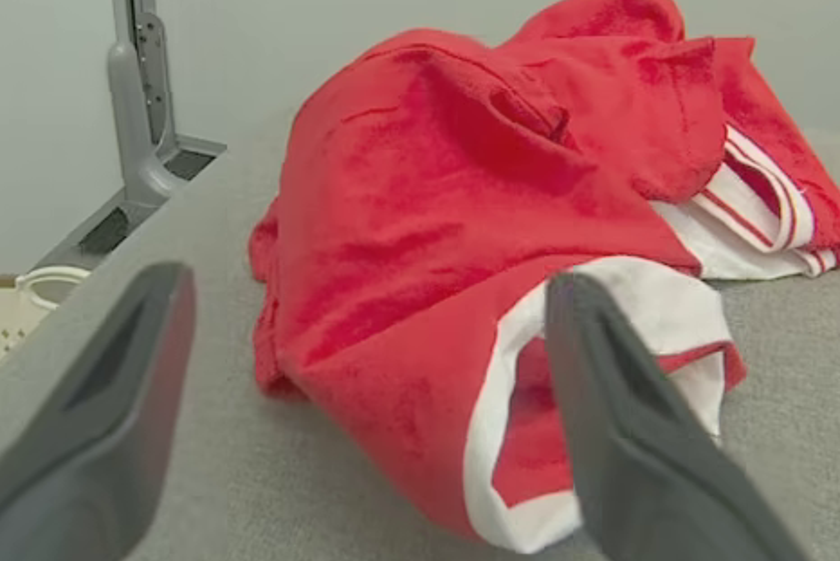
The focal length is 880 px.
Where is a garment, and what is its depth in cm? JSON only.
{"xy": [586, 147], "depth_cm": 32.9}
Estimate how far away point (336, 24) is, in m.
0.978
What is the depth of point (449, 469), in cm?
22.3
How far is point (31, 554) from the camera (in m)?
0.068
